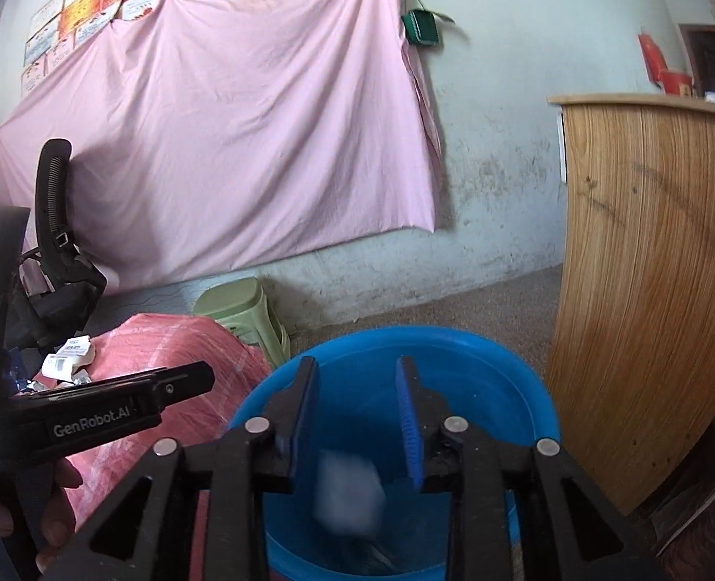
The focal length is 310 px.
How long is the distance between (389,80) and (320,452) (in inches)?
39.09

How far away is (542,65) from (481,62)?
33.6 centimetres

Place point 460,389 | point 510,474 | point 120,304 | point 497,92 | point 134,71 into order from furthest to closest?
point 120,304, point 497,92, point 134,71, point 460,389, point 510,474

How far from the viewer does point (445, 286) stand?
3.960ft

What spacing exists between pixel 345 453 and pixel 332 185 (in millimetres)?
799

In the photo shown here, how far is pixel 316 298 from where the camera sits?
1137mm

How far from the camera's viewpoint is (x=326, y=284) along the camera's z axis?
112.1cm

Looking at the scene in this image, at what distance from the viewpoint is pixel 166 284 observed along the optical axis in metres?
0.992

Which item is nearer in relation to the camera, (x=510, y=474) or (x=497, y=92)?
(x=510, y=474)

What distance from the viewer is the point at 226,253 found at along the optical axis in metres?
0.969

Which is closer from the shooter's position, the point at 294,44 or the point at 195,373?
the point at 195,373

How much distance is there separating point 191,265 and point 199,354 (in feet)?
2.581

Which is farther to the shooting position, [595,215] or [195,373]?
[595,215]

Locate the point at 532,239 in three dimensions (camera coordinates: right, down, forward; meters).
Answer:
(0.766, -0.222, 1.183)

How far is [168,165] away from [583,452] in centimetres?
136.7

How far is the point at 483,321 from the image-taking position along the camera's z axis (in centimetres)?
103.7

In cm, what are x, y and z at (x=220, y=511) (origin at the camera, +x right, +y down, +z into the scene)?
(-2.8, 4.6, 4.7)

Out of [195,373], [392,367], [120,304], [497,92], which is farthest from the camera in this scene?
[120,304]

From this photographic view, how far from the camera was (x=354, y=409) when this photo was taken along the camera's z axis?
325 mm

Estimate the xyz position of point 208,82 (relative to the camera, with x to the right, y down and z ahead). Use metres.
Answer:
(-0.477, -0.670, 0.739)

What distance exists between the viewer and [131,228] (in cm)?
86.1

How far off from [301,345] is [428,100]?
969 mm

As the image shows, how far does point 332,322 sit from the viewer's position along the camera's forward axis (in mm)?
1189
